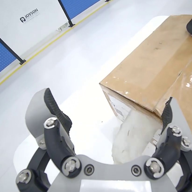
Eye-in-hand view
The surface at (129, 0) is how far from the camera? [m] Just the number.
2.578

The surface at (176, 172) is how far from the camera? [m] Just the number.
0.223

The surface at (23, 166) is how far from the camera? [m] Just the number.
0.368

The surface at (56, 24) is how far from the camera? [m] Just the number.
2.549

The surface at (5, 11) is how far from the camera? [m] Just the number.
1.919

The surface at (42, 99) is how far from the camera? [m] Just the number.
0.083

